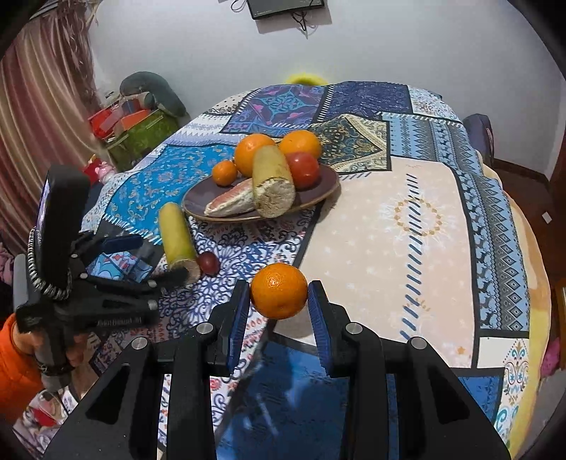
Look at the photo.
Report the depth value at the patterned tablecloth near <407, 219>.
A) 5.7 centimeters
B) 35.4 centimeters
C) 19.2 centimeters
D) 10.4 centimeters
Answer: C) 19.2 centimeters
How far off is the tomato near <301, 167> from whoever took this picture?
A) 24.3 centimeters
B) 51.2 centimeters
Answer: A) 24.3 centimeters
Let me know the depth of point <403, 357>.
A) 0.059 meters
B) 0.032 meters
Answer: A) 0.059 meters
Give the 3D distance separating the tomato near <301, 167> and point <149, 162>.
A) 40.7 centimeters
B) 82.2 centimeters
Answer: A) 40.7 centimeters
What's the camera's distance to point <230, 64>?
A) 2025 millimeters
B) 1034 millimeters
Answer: B) 1034 millimeters
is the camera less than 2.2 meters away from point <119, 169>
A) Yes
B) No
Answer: A) Yes
